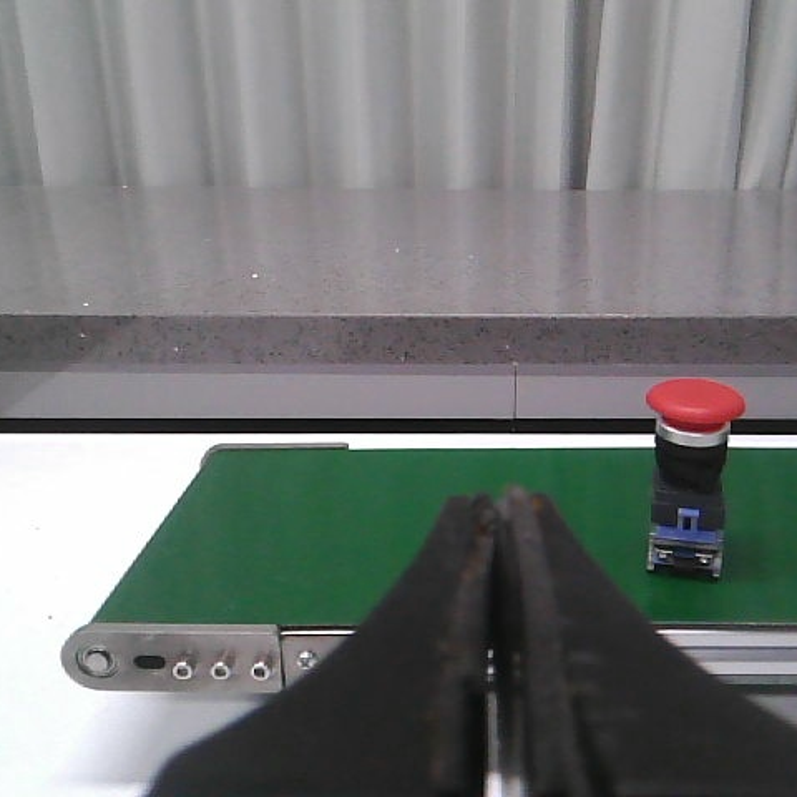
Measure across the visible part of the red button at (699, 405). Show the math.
Physical span ≈ 3.7 cm
Edge pixels: (650, 405), (744, 405)
Span in pixels = 744 - 650 = 94 px
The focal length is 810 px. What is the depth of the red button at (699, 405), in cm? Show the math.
Depth = focal length * physical span / span in pixels = 810 * 3.7 / 94 = 31.9 cm
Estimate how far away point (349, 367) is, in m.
0.607
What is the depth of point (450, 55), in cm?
97.8
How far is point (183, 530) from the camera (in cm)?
37.3
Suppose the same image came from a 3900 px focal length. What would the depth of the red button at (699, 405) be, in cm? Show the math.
Depth = focal length * physical span / span in pixels = 3900 * 3.7 / 94 = 153.5 cm
